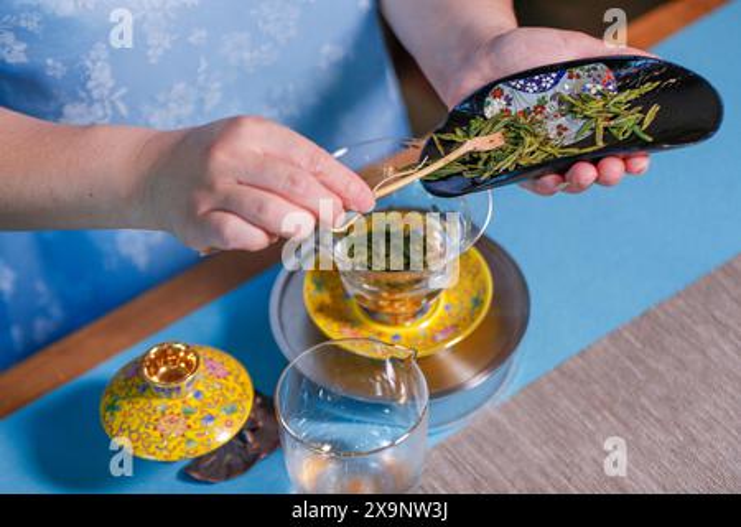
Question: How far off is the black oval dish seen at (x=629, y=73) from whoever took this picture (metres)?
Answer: Roughly 0.878 m

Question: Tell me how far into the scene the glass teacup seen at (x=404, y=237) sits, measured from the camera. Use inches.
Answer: Roughly 34.4 in

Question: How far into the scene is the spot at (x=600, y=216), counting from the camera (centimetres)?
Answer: Roughly 94.5 cm

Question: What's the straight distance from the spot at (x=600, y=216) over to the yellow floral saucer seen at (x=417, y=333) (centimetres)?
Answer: Roughly 16.2 cm

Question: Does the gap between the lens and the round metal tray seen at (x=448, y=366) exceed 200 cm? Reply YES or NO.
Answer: NO

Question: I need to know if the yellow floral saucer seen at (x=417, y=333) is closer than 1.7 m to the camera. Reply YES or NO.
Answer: YES

